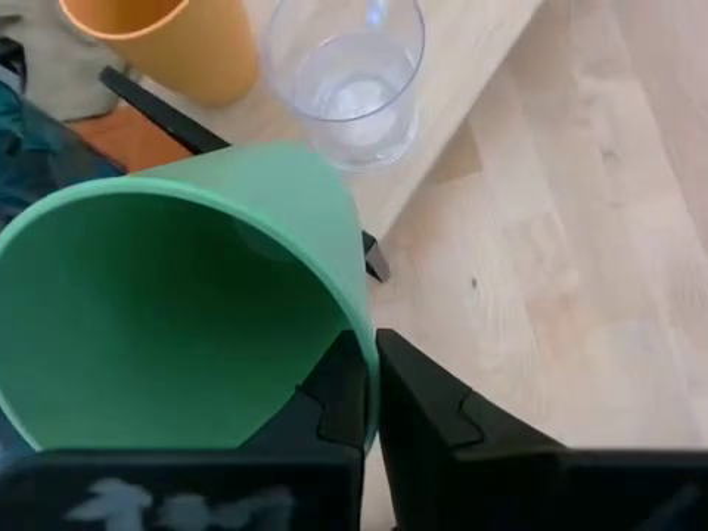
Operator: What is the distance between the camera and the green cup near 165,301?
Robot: Roughly 154 mm.
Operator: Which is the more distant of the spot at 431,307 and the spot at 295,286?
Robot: the spot at 431,307
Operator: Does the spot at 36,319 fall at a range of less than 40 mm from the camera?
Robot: No.
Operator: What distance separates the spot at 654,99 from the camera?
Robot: Around 414 mm.
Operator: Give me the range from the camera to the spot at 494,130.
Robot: 431 mm or so.
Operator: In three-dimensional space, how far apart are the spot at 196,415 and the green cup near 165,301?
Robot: roughly 41 mm
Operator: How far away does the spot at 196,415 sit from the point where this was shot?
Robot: About 135 mm.
